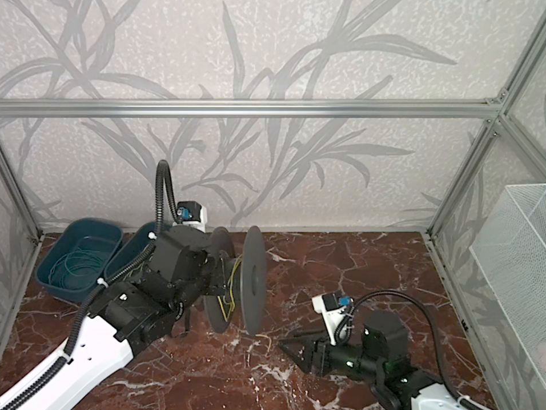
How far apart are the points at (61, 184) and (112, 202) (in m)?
0.143
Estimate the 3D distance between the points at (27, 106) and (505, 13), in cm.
102.6
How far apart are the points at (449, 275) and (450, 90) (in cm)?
50.2
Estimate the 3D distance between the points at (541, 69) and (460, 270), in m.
0.517
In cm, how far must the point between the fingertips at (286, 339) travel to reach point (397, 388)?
24.0
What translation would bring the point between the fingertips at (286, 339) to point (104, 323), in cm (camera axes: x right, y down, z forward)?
-26.9, -7.8, -34.1
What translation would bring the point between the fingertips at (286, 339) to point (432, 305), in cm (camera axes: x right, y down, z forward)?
41.6, -4.7, 24.7
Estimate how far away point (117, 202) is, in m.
1.207
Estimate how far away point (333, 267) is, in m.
1.151
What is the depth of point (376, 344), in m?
0.674
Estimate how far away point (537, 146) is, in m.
0.888
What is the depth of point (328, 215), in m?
1.250
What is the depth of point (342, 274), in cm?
114.3
